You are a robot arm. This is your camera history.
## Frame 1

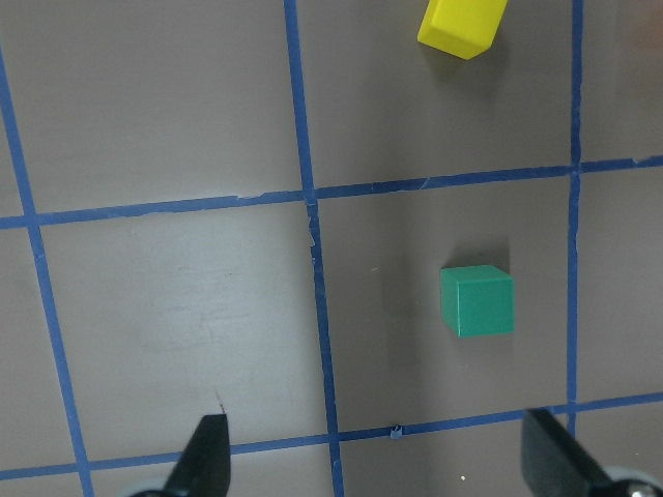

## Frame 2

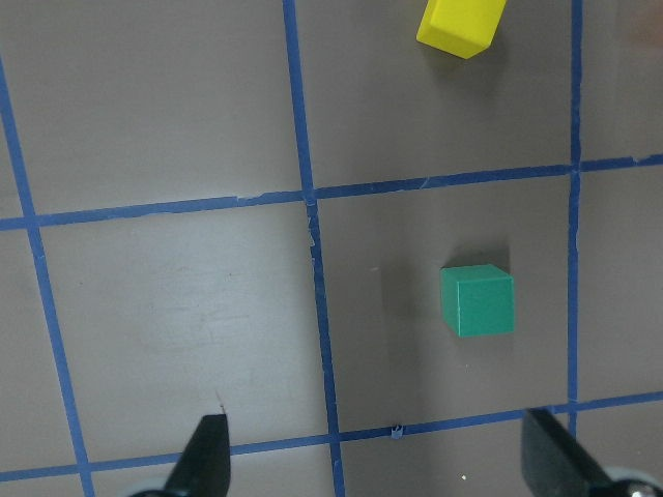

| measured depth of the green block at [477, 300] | 39.9 cm. |
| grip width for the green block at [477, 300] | 6.3 cm. |
